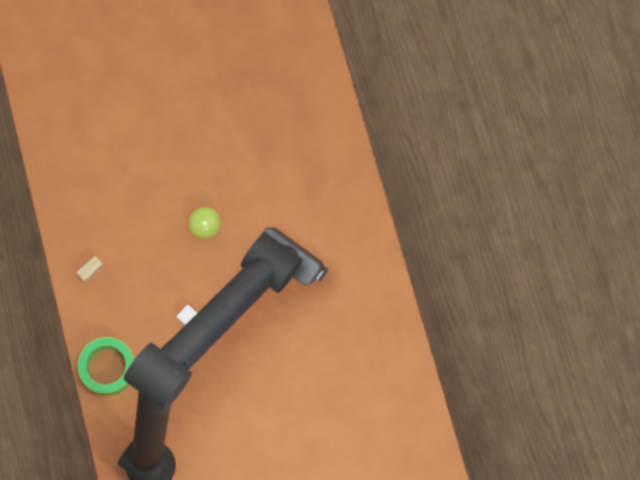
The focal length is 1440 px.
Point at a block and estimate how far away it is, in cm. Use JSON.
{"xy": [90, 269], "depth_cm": 280.8}
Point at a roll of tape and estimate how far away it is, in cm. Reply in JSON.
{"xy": [88, 357], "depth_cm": 275.2}
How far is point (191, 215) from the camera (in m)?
2.820
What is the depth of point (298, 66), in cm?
294.1
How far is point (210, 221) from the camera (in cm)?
280.5
